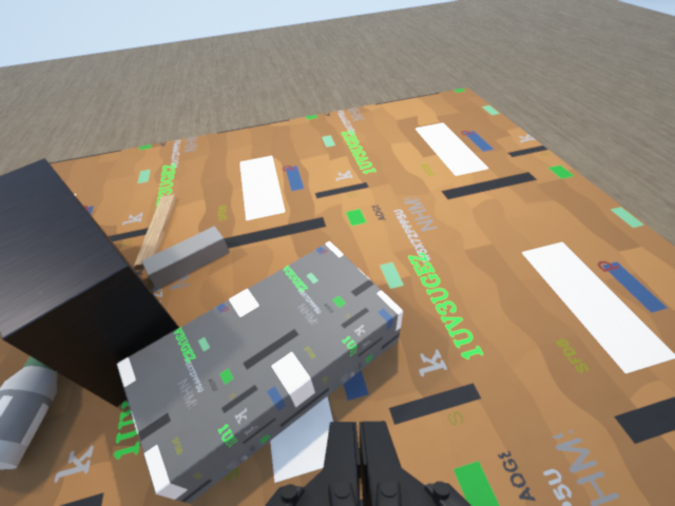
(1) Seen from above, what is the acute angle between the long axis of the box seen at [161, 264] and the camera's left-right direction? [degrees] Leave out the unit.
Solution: 36
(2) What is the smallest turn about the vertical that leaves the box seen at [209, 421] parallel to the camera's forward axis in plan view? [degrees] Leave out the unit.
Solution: 57
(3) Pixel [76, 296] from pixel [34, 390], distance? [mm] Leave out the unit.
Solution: 148
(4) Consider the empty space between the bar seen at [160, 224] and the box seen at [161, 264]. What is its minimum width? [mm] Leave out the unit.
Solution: 15
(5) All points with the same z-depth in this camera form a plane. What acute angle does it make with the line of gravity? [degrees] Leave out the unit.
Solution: 48
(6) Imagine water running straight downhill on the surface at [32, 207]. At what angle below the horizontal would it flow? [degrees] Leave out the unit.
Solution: 0
